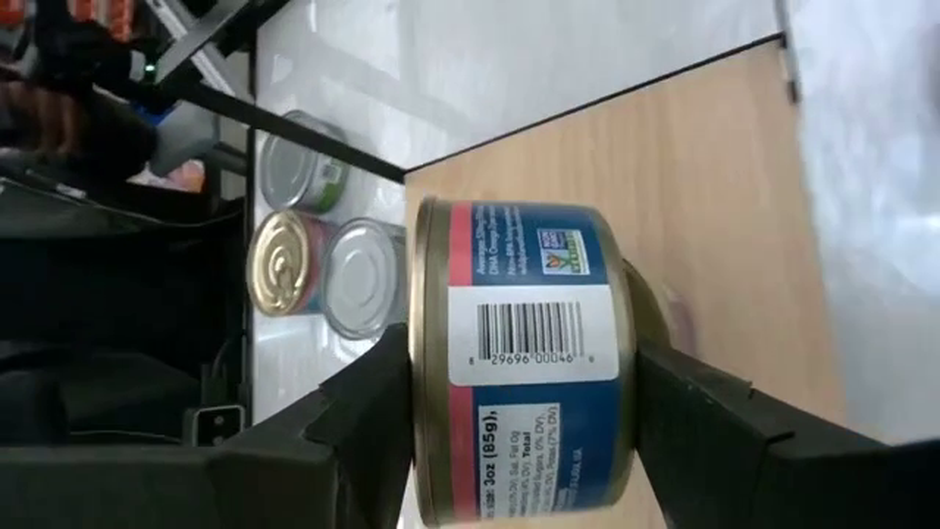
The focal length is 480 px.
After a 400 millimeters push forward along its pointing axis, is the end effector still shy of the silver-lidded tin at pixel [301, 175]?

No.

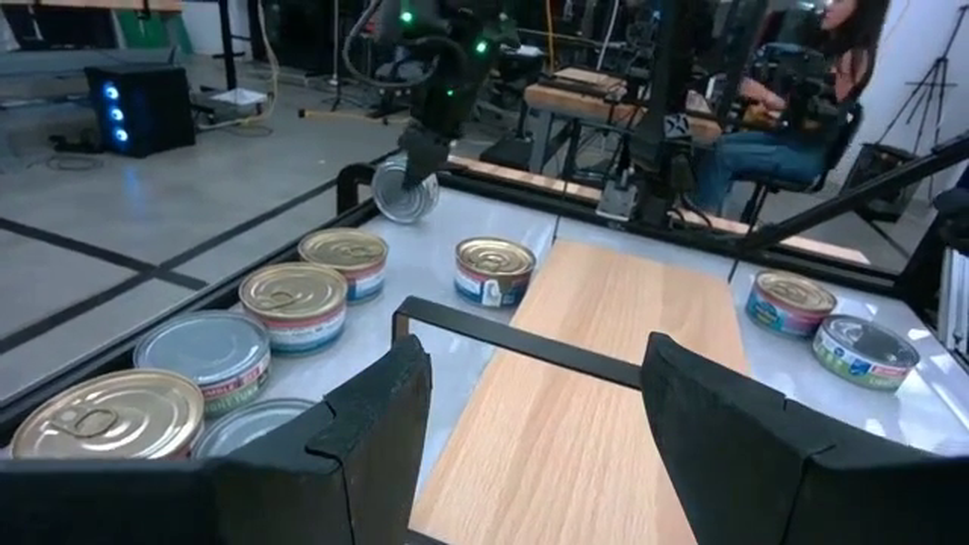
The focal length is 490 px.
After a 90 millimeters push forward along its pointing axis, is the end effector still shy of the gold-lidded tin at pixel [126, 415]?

Yes.

